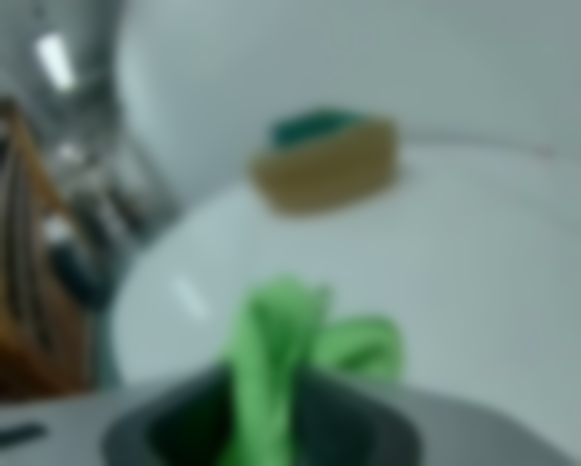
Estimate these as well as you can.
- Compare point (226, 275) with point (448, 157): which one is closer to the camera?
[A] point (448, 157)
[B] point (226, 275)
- B
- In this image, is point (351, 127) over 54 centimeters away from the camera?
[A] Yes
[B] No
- B
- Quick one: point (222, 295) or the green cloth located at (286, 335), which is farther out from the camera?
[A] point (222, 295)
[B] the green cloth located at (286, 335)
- A
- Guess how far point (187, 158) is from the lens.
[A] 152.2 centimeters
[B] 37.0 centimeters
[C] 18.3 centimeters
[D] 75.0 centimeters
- A
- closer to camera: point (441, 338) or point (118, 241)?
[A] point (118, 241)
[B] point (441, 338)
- B
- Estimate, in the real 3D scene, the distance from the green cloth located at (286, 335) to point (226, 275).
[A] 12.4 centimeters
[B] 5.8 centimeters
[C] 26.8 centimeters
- A
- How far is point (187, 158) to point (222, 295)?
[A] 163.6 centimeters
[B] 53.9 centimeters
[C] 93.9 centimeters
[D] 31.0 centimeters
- A
